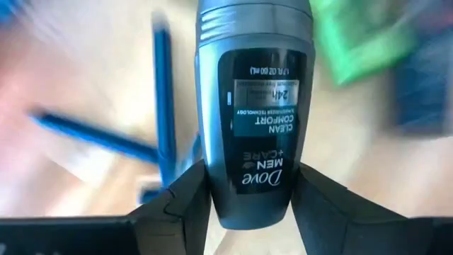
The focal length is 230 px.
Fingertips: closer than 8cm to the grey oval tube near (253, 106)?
yes
